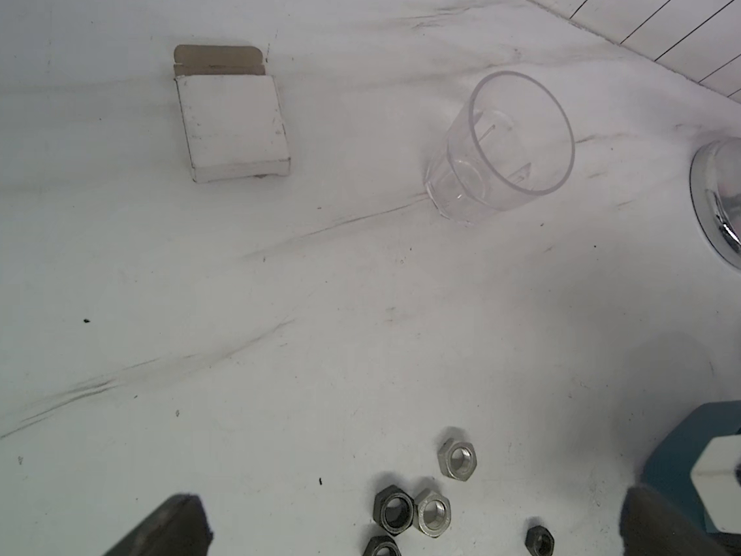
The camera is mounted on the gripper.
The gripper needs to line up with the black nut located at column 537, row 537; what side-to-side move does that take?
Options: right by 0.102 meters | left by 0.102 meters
right by 0.102 meters
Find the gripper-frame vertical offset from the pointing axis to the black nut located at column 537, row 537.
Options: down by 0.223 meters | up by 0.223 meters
down by 0.223 meters
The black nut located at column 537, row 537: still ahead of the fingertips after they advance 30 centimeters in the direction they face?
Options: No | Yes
No
